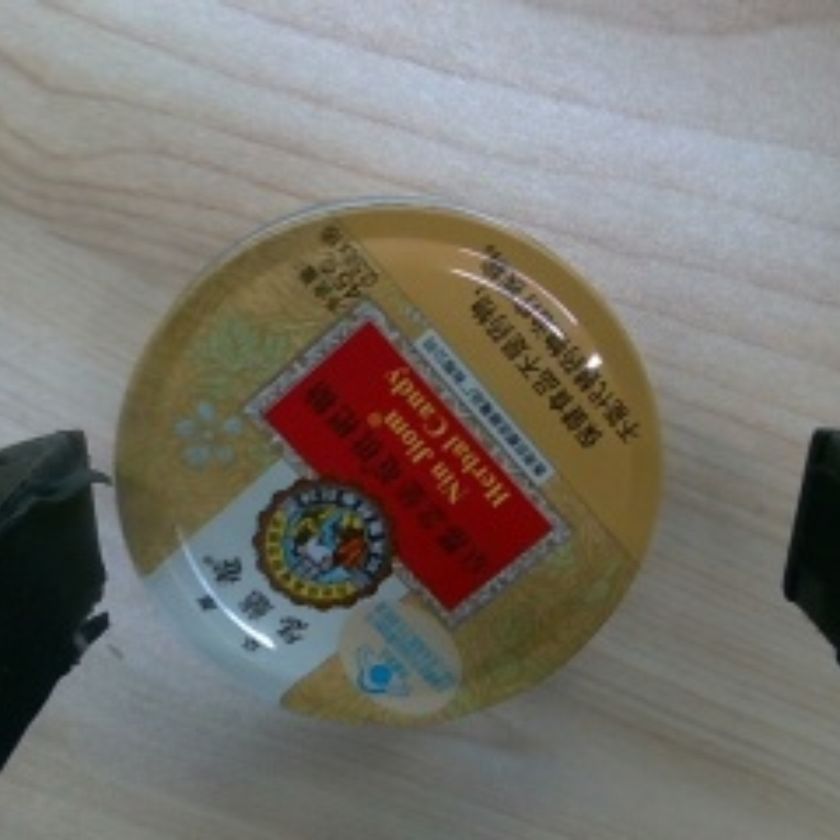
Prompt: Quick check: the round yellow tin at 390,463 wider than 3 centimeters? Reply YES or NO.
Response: YES.

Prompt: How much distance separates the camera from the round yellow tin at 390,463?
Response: 9.6 centimeters.

